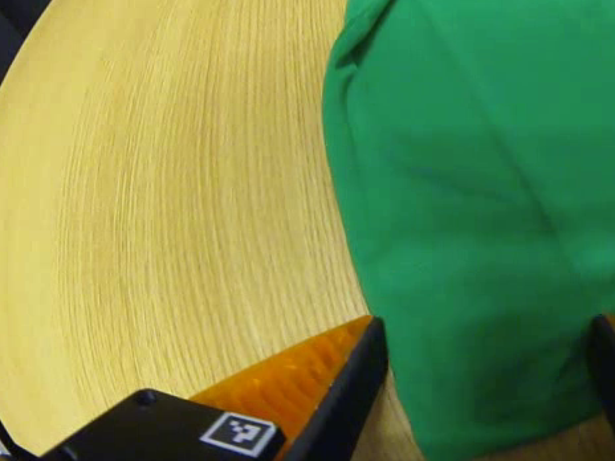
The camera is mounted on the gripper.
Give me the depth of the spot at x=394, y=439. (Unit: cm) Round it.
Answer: 14 cm
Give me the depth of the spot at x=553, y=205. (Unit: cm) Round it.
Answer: 14 cm
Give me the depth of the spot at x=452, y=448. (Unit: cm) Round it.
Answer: 13 cm
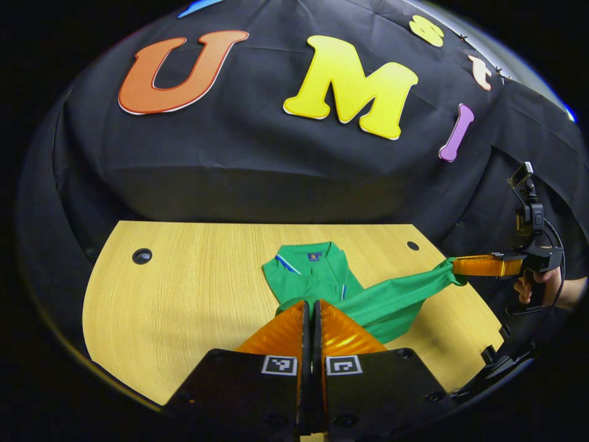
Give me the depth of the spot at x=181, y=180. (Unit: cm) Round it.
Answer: 39 cm
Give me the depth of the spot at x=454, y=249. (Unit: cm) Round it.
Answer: 74 cm
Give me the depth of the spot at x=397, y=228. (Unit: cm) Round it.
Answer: 67 cm
